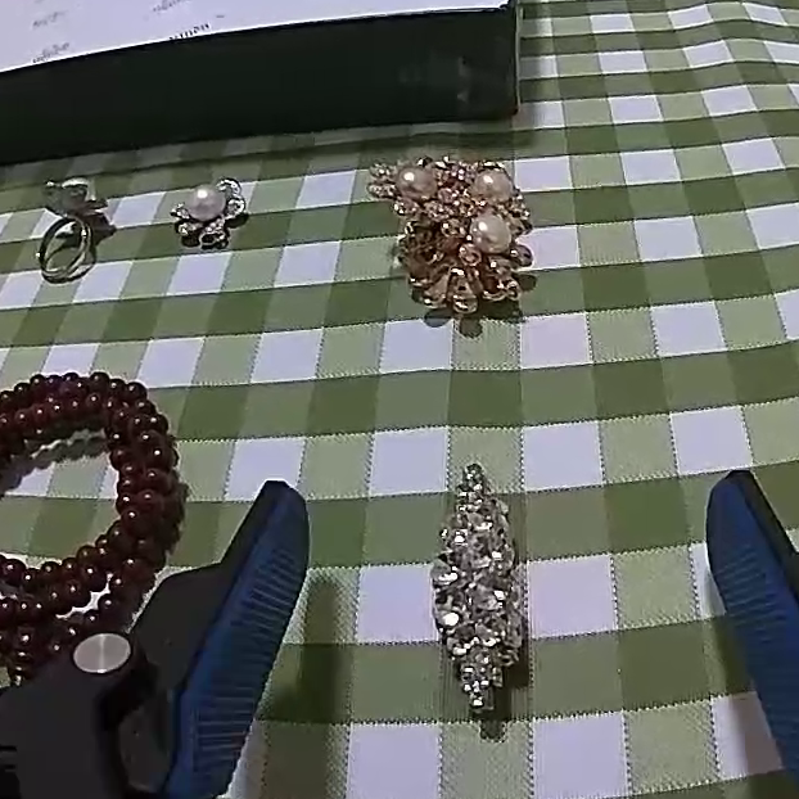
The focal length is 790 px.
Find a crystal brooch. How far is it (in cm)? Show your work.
Position in the image: (483, 587)
Opposite edges: (433, 595), (526, 590)
Size in pixels = sqrt((526 - 433)**2 + (595 - 590)**2) = 93 px
Real size ~ 1.5 cm
Distance = focal length * real size / size in pixels = 790 * 1.5 / 93 = 12.7 cm
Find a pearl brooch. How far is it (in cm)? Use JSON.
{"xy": [464, 234], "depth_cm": 17.5}
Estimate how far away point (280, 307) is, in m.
0.18
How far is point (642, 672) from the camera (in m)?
0.12
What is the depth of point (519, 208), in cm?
19.1
